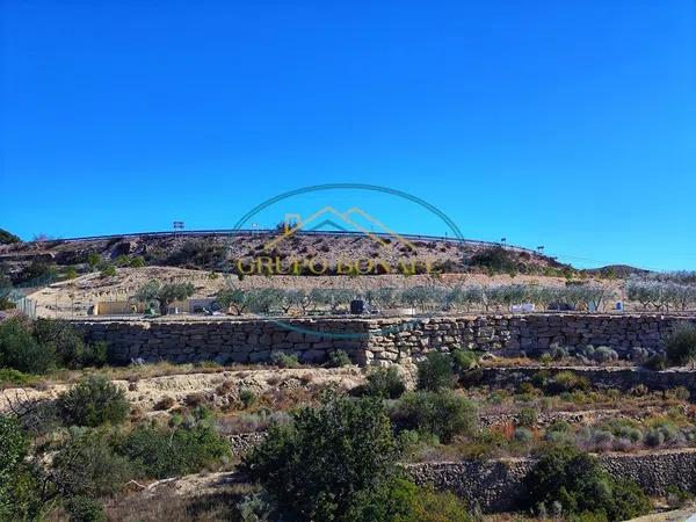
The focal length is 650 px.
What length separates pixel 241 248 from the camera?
51.6 meters

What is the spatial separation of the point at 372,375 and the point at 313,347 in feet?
9.17

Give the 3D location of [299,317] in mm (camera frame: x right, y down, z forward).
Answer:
(-1567, 1831, 21062)

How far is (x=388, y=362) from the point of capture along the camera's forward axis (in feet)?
64.0

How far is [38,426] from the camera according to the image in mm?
12891

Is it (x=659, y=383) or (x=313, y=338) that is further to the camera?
(x=313, y=338)

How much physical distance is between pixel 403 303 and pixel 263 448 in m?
19.1

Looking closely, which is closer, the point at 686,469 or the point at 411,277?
the point at 686,469

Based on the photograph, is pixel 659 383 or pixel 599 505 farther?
pixel 659 383

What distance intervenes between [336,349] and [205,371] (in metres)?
3.93

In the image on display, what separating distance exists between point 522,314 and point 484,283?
55.0ft

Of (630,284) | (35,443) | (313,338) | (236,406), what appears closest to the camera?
(35,443)

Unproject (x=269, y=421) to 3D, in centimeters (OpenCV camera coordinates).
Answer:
(-164, 336, 1353)

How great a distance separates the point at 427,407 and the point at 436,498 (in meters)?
3.76

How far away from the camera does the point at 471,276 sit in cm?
4103

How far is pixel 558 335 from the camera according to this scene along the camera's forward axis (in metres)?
21.4

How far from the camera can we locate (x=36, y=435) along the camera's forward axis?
12641 mm

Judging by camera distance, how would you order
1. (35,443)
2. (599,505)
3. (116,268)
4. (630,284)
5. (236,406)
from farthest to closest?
(116,268) > (630,284) > (236,406) > (35,443) > (599,505)

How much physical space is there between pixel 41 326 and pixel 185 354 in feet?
14.5

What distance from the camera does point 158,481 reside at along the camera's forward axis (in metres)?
10.6

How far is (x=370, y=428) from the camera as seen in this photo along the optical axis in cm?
915

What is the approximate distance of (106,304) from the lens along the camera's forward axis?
31.2 m

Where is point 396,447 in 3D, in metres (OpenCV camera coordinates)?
(0.70, 2.69, 9.34)
